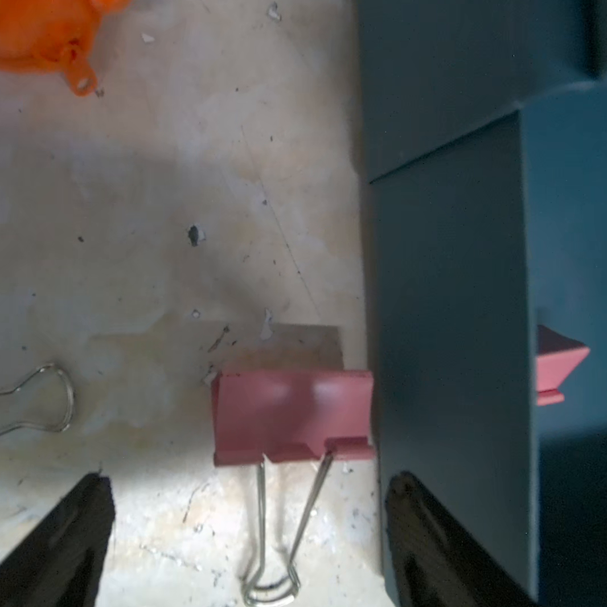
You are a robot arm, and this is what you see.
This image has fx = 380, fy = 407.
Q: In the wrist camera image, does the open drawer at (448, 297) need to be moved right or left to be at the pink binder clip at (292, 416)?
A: Left
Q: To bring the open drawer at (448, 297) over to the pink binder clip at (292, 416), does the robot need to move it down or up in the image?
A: Down
